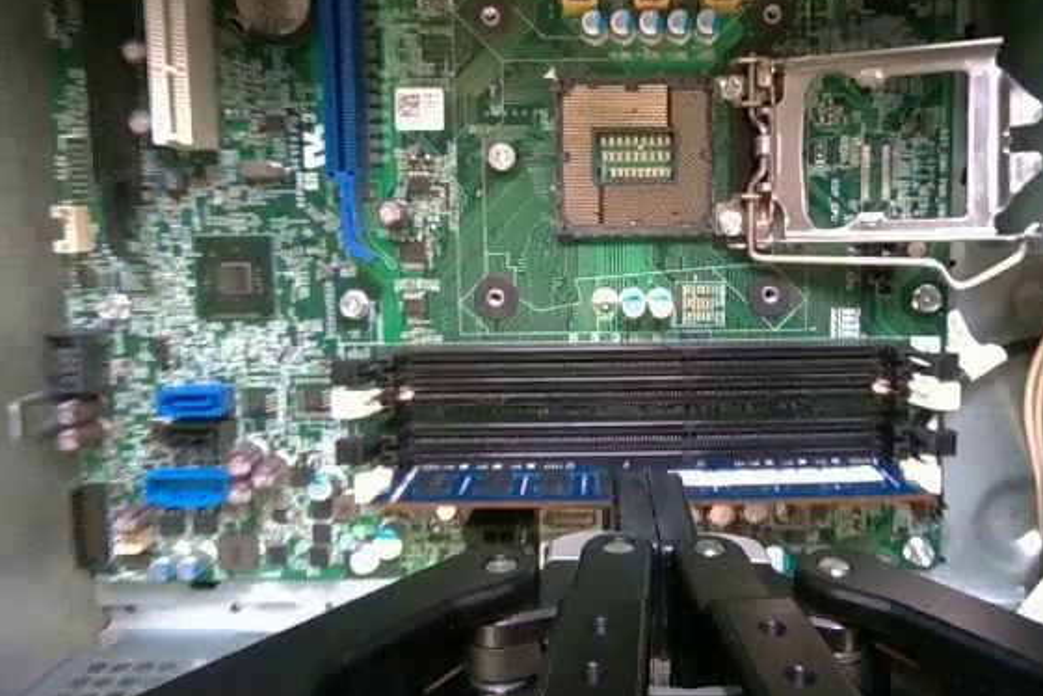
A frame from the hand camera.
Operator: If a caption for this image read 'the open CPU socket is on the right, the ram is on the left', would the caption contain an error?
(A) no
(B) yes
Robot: B
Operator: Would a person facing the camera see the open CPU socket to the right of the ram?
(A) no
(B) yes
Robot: B
